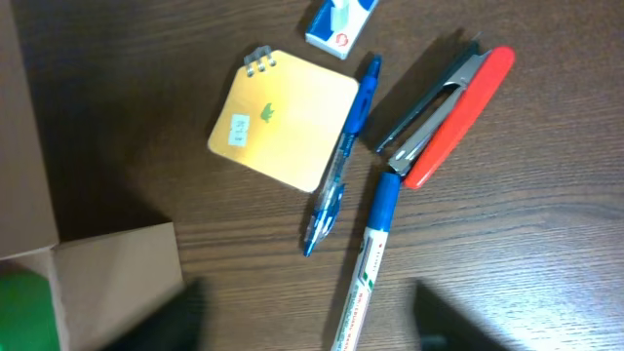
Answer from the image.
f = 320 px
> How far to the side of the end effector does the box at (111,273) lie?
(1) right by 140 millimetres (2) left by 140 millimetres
(2)
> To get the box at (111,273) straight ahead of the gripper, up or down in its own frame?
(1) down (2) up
(1)
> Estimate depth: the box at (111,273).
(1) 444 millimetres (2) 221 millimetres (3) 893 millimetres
(2)
